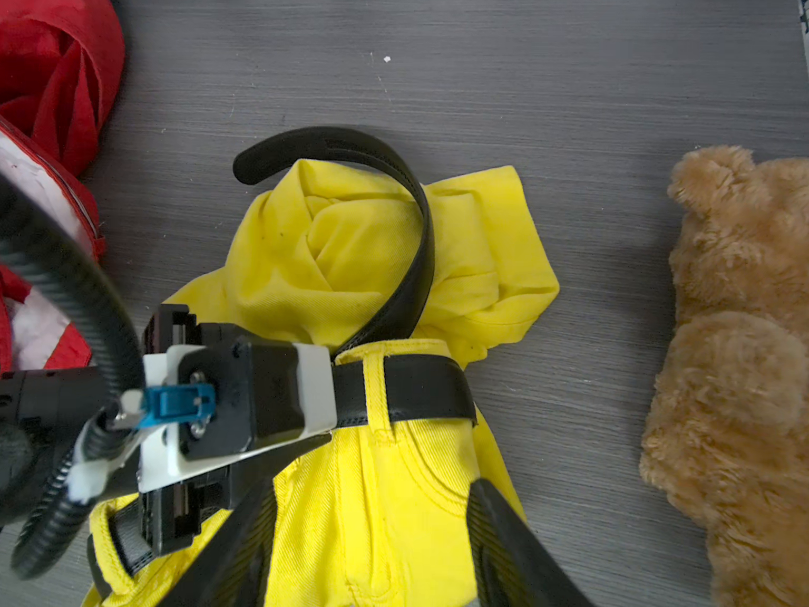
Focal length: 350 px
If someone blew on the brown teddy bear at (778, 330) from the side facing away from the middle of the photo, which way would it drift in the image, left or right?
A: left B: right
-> A: left
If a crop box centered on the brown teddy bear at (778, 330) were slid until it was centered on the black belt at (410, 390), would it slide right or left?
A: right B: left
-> B: left
